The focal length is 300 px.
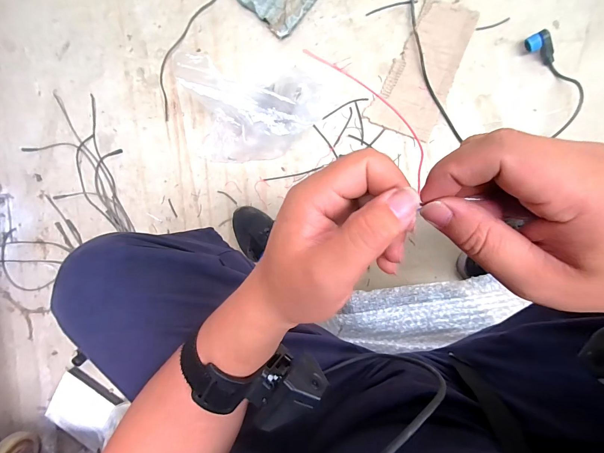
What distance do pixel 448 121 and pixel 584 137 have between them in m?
0.295

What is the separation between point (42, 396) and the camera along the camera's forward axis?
86.5 cm

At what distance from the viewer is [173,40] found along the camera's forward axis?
745 millimetres

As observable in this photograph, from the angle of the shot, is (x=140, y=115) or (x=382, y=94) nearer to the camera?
(x=382, y=94)

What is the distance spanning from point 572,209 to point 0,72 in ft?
4.096

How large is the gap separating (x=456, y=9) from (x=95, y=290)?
0.852 meters

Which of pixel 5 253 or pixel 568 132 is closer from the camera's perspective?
pixel 568 132

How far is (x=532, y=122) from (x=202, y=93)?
720 mm

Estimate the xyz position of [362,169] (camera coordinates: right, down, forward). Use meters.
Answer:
(0.031, -0.029, 0.150)

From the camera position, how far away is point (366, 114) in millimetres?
693

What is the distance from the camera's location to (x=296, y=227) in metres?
0.151

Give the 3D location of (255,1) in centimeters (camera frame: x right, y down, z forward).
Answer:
(-10.8, -52.9, 69.4)

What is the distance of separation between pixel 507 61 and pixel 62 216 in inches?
46.29

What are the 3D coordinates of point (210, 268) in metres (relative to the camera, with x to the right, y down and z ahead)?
(-0.094, 0.043, 0.304)

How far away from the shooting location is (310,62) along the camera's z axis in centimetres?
70.9

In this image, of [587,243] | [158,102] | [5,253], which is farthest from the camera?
[5,253]

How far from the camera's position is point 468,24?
655 millimetres

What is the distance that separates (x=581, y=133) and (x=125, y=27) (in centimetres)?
111.3

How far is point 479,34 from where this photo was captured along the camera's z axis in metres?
0.659

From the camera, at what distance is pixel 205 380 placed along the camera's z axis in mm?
199

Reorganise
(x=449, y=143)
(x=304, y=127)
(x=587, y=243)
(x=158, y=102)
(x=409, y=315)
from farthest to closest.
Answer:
(x=158, y=102)
(x=449, y=143)
(x=304, y=127)
(x=409, y=315)
(x=587, y=243)

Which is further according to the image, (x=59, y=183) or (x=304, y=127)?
(x=59, y=183)

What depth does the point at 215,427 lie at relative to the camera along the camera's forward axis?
0.224 meters
